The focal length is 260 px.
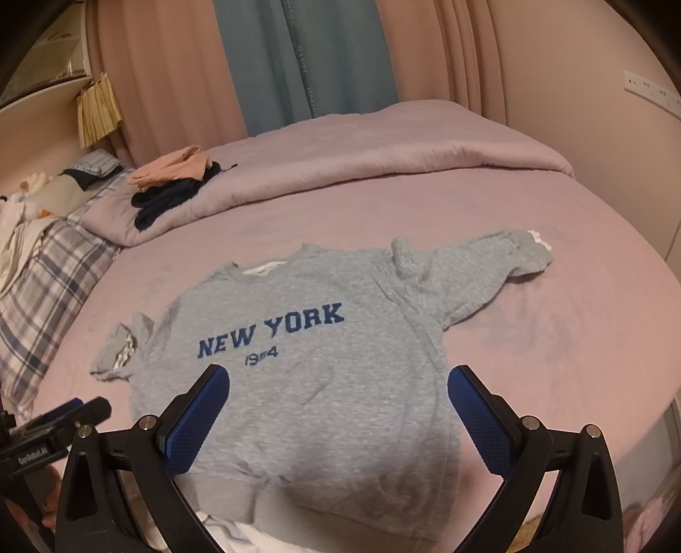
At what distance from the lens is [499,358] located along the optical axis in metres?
0.217

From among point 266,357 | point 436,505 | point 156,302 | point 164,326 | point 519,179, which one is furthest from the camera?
point 519,179

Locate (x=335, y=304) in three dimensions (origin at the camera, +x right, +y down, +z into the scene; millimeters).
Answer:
(-5, 16, 305)

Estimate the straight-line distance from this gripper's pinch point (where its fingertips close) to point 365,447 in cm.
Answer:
10.8

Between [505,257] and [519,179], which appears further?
[519,179]

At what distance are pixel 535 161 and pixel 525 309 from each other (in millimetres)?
520

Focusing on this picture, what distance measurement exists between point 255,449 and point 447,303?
0.823 feet

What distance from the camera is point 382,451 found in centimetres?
17.9

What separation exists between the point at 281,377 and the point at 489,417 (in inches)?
8.41

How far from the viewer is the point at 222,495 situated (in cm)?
14.6

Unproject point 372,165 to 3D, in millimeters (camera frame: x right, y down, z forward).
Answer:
(74, -283, 546)

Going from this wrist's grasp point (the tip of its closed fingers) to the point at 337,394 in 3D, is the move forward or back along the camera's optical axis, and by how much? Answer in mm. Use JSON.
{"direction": "forward", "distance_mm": 98}

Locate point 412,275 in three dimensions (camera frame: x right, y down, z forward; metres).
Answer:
(0.090, -0.019, 0.318)

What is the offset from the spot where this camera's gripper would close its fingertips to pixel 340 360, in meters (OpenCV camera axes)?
(0.000, 0.033, 0.125)

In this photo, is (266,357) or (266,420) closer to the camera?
(266,420)

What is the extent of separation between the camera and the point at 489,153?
0.503 m

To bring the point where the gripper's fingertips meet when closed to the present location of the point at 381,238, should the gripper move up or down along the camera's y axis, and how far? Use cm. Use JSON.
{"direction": "up", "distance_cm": 11.6}

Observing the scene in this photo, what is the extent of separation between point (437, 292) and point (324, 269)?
0.149 m

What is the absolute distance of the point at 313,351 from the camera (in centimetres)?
26.6

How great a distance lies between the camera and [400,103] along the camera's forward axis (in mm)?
870

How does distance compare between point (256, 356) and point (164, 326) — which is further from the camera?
point (164, 326)

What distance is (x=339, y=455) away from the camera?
0.184 meters

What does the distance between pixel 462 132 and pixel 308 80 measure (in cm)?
68.2

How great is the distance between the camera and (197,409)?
0.249ft

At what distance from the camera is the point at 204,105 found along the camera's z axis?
87.0cm

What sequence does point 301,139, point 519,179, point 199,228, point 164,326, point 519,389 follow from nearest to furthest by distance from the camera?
point 519,389, point 164,326, point 519,179, point 199,228, point 301,139

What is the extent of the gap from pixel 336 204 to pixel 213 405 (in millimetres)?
478
